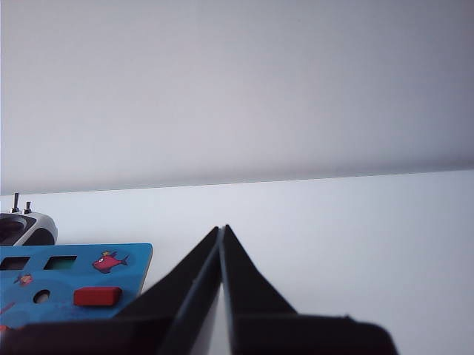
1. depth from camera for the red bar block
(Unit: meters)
0.260m
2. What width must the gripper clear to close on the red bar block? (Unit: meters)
0.014m
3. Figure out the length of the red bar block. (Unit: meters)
0.035m
